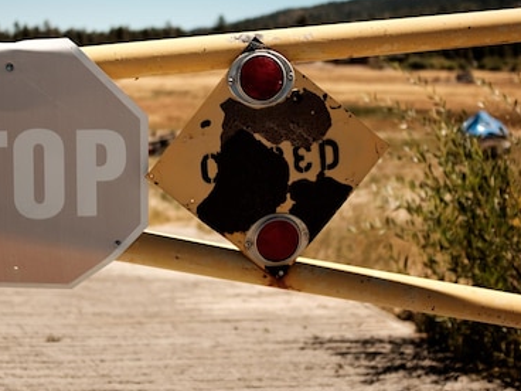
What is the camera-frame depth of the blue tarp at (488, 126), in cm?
601.2
